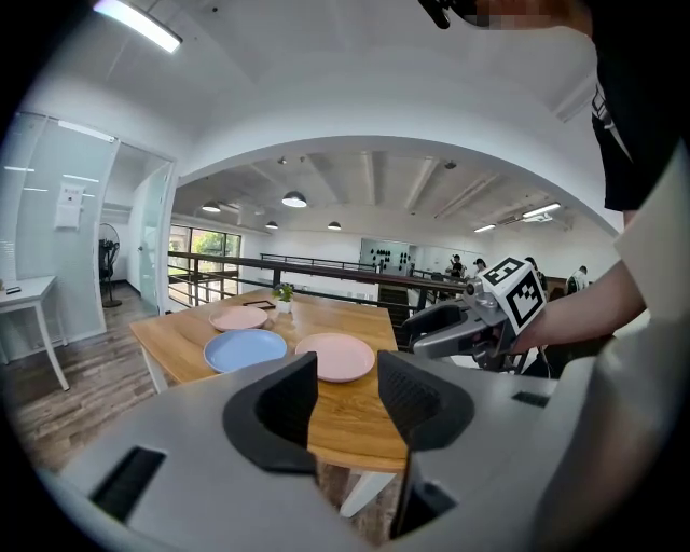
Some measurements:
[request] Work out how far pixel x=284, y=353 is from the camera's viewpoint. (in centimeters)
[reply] 43.8
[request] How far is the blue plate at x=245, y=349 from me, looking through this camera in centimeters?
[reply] 44.1
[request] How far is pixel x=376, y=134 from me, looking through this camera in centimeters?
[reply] 106.8
